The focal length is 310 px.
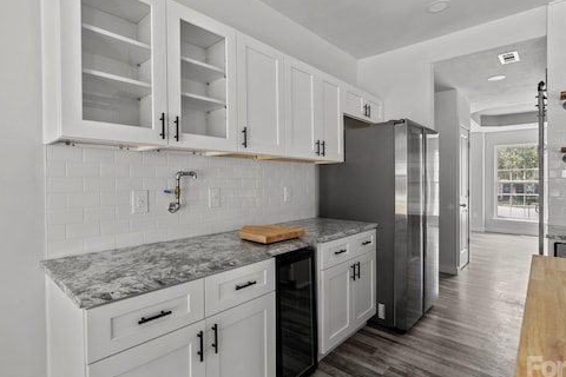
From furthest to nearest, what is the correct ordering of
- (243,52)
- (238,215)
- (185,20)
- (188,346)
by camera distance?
(238,215), (243,52), (185,20), (188,346)

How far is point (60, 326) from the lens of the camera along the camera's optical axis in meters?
1.35

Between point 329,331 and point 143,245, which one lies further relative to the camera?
point 329,331

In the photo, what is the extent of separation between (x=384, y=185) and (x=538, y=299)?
1.73 metres

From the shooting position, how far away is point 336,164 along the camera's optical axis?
122 inches

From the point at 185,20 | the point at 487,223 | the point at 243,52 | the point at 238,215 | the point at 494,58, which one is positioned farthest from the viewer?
the point at 487,223

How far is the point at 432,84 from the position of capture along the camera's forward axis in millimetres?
3478

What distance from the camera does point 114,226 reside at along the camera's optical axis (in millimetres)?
1711

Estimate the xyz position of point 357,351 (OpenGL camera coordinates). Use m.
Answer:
(0.56, -1.24, -2.49)

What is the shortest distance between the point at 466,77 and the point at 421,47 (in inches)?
38.0

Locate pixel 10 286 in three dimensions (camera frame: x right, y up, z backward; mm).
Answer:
(-1229, -440, -1391)

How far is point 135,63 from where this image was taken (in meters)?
1.61

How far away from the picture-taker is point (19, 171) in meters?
1.40

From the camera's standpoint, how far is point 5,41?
1.35 meters

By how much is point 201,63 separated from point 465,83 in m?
3.88

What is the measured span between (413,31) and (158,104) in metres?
2.79

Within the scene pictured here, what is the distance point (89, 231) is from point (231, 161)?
1.07 metres

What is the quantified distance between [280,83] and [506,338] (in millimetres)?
2756

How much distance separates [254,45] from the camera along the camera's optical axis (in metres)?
2.08

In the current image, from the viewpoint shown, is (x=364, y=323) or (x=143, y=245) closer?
(x=143, y=245)

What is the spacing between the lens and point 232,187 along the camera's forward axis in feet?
7.85

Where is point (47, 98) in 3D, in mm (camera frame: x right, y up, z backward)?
(-1105, 424, -1415)

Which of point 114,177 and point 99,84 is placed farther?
point 114,177
